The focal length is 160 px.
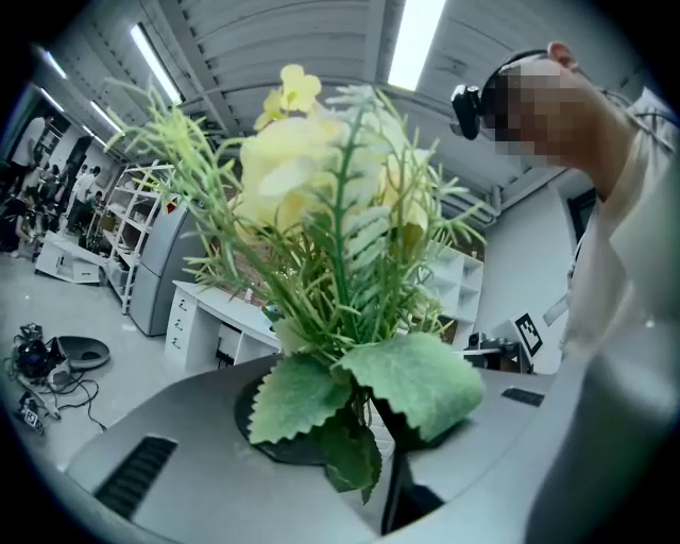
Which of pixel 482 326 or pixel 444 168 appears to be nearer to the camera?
pixel 482 326

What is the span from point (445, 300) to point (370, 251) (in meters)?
1.557

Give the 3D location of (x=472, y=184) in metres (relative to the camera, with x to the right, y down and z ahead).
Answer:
(1.458, -0.979, 1.395)

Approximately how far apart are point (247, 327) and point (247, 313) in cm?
26.6

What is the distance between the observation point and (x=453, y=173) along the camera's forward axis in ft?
4.544

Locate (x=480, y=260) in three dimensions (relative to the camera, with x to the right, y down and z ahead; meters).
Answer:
(1.545, -0.113, 1.481)

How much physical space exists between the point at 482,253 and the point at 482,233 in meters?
0.338

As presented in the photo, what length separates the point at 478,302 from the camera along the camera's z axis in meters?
1.307

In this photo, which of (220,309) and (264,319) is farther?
(264,319)

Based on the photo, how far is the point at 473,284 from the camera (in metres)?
1.332

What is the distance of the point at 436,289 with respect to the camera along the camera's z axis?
4.380 ft

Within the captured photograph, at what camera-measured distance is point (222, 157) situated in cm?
189.7

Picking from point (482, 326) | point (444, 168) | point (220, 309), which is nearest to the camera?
point (220, 309)

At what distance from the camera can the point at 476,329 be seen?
1254 millimetres

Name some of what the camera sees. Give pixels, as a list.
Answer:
- blooms [319, 170]

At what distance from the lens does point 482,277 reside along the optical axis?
4.625ft

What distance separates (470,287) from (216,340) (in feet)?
8.604

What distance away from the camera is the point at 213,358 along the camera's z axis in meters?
1.320
